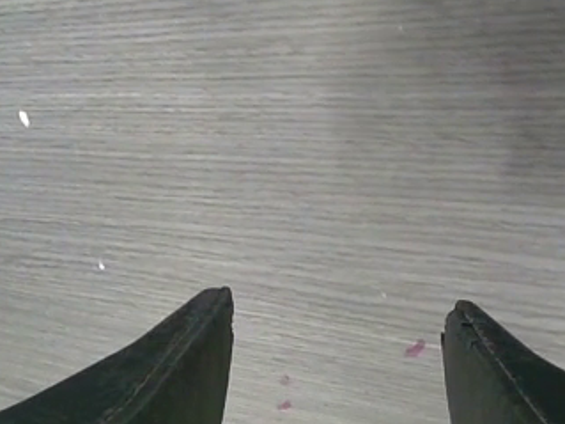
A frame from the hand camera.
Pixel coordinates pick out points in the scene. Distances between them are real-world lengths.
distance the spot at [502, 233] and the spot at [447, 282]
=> 1.0 in
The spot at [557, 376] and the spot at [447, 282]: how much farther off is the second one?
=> 4.0 in
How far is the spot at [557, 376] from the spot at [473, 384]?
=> 0.7 in
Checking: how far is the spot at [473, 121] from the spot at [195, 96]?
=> 3.1 in
